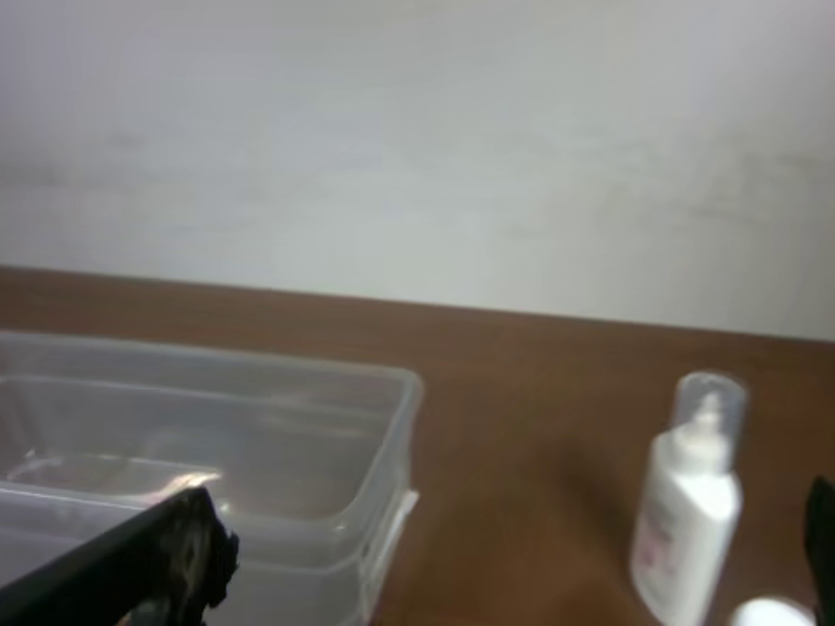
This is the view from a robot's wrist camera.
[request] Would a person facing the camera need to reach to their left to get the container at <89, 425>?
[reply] no
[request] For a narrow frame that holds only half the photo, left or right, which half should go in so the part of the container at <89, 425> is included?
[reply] left
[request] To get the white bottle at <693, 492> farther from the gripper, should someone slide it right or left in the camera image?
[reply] right
